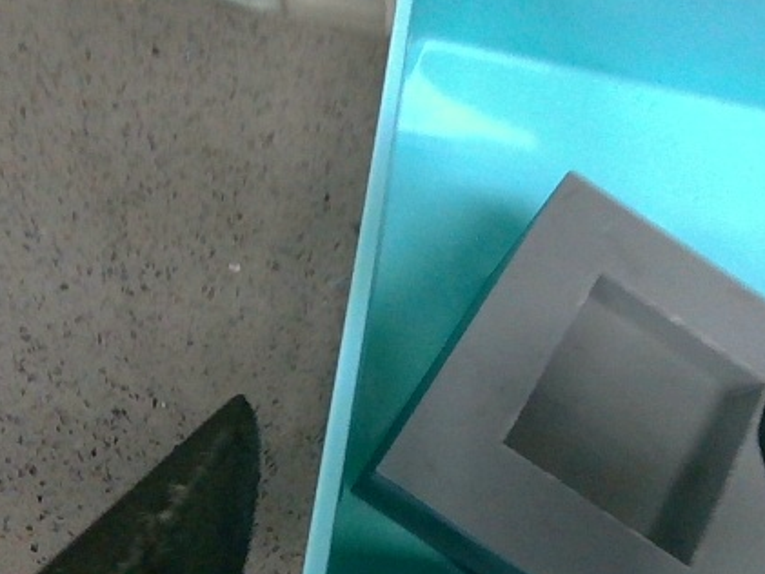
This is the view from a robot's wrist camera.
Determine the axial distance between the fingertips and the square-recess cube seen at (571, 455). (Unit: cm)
4.5 cm from the fingertips.
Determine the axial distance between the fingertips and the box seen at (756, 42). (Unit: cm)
20.5 cm from the fingertips.
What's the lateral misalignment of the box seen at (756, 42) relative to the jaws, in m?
I'd say 0.114 m right.
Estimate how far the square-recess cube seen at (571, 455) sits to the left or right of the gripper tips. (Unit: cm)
Roughly 2.2 cm right for the square-recess cube seen at (571, 455).
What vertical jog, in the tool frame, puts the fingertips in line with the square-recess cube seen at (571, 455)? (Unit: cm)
For the arm to point straight at the square-recess cube seen at (571, 455), its up/down shift in the gripper's own frame is 5.0 cm down.
